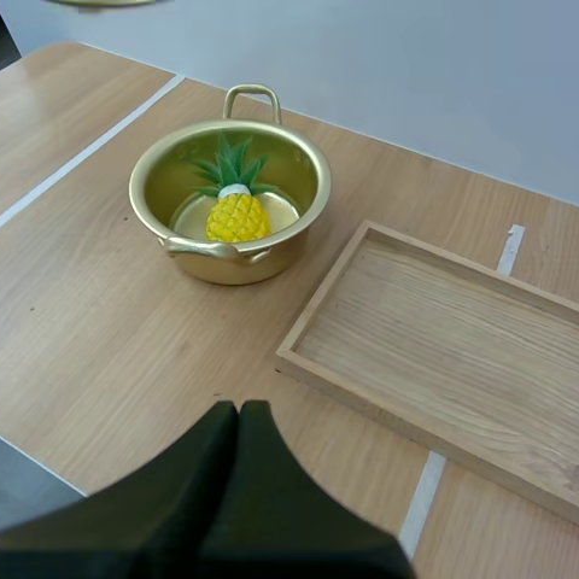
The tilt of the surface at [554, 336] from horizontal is 1°.
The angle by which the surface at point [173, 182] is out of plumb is 13°.
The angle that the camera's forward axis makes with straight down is 36°.
